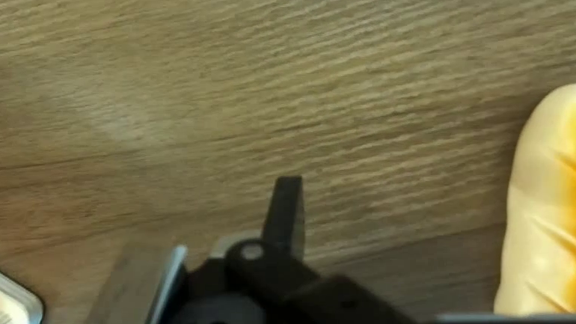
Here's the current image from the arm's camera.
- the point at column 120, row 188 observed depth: 22 cm
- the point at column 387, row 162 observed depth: 19 cm
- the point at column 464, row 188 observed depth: 18 cm
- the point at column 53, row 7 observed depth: 21 cm
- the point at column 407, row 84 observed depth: 18 cm
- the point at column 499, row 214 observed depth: 18 cm
